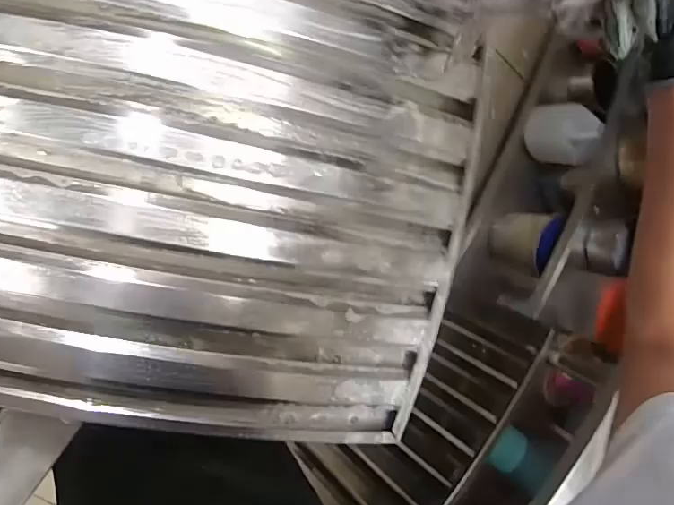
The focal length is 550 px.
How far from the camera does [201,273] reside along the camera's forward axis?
1.761 feet

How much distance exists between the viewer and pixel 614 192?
1.17m

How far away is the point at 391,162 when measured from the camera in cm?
60.2

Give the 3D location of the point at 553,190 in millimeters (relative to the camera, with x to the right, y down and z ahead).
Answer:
(624, -148, 1465)

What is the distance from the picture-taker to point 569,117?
52.92 inches

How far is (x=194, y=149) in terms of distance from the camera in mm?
496

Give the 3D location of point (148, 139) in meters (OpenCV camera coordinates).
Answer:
(-0.173, -0.105, 0.481)

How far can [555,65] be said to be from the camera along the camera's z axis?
1559mm

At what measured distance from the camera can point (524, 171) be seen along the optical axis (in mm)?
1498

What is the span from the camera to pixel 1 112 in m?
0.42

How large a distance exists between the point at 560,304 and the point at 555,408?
0.23 m

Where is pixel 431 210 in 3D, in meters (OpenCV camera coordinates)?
(0.107, -0.044, 0.613)

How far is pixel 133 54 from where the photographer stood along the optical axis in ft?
1.52
